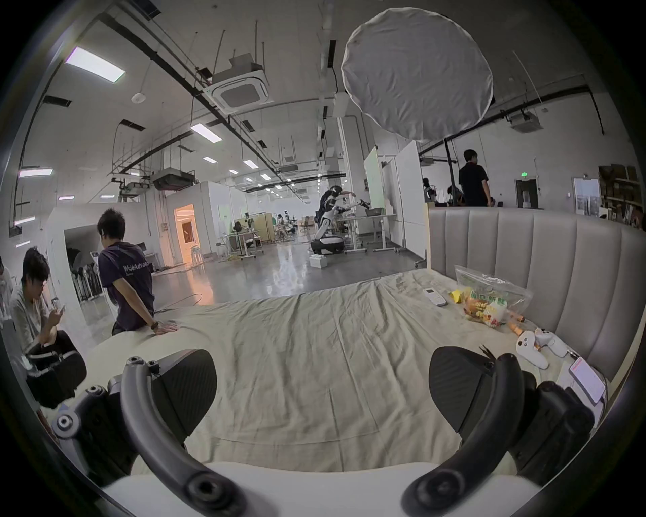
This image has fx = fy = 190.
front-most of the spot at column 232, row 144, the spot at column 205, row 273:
The spot at column 205, row 273.
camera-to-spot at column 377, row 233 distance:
530 cm.
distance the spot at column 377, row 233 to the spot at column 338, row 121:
396 cm.
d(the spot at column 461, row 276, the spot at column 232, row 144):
782 cm.
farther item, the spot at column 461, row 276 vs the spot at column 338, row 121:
The spot at column 338, row 121.
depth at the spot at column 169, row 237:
590 cm.
